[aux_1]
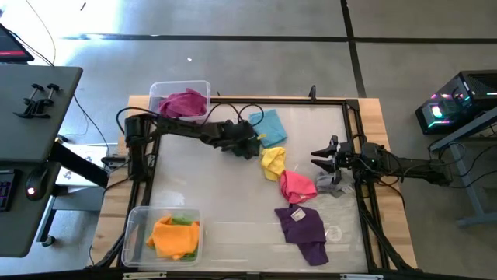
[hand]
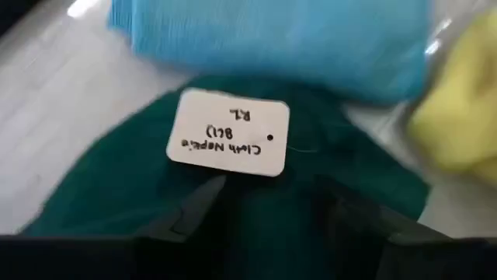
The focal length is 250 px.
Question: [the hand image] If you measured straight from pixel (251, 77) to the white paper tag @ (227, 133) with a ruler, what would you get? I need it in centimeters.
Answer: Approximately 4.3 centimeters

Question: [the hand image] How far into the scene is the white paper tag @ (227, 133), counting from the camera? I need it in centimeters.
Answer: Approximately 9.9 centimeters

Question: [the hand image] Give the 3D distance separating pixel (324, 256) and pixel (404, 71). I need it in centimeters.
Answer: Approximately 9.3 centimeters

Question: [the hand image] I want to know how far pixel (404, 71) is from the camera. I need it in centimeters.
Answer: Approximately 11.9 centimeters

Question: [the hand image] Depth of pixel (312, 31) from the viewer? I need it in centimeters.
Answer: Approximately 11.8 centimeters

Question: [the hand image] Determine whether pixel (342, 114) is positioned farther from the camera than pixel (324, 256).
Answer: Yes

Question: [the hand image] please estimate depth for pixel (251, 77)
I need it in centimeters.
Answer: Approximately 12.9 centimeters

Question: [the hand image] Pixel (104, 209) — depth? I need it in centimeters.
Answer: Approximately 10.3 centimeters

